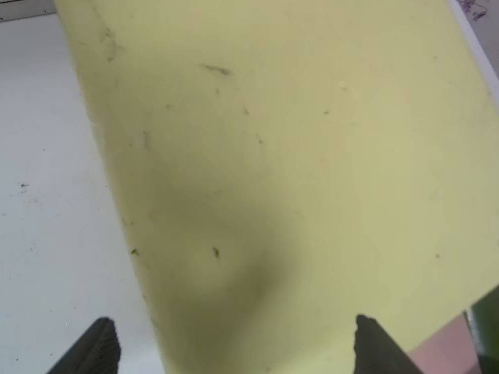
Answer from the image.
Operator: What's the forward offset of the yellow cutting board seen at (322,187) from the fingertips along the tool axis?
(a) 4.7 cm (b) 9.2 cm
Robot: a
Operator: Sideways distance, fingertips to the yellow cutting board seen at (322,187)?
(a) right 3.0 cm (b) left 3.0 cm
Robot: a
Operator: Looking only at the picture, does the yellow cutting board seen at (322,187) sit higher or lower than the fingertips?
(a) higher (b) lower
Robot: a
